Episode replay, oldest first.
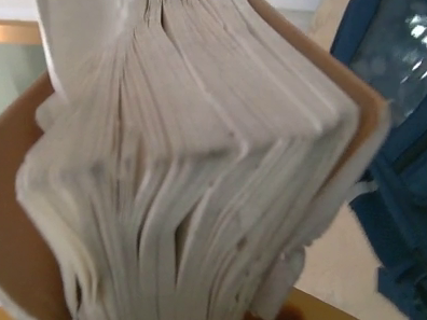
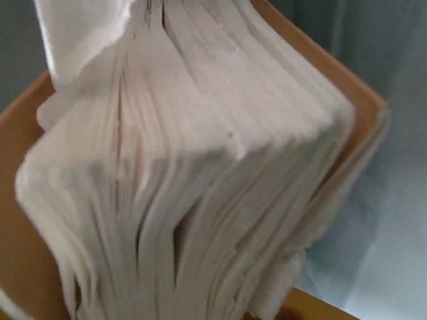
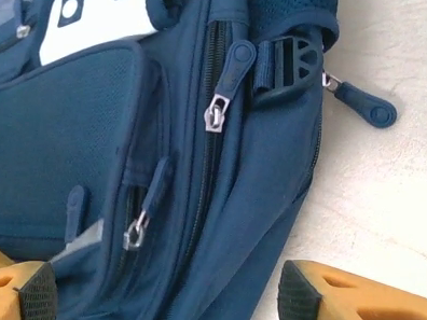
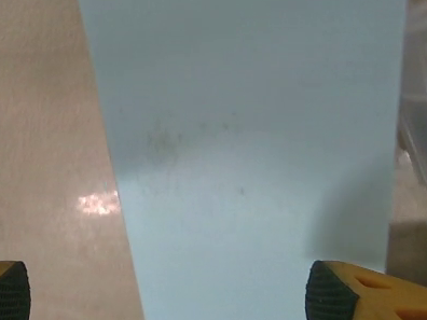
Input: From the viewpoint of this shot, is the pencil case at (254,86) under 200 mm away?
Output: yes
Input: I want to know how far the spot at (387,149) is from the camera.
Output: Approximately 95 mm.
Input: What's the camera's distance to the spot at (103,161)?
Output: It's about 126 mm away.
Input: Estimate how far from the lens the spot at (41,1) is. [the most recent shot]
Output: Roughly 107 mm from the viewpoint.
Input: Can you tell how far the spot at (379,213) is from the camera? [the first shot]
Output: I'd estimate 339 mm.
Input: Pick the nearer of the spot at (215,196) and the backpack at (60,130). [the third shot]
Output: the spot at (215,196)
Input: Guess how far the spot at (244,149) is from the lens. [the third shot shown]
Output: 189 mm.
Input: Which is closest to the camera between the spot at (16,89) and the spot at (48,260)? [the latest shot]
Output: Closer: the spot at (16,89)
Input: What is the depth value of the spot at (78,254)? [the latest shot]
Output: Close to 146 mm.
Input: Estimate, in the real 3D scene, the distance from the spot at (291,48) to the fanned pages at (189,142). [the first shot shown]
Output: 25 mm
